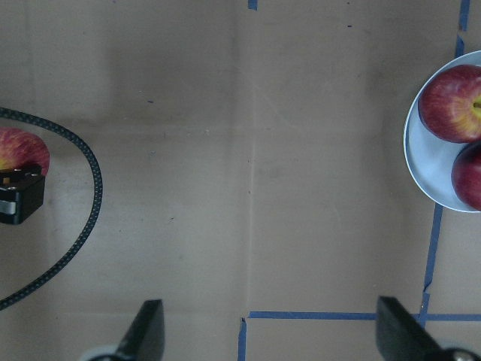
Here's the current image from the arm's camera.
Q1. The apple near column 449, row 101 lands on which side, left or right, if the image is flipped side-to-side?
A1. left

Q2. After a vertical flip of this frame, where would the apple appear: right or left?
A2. right

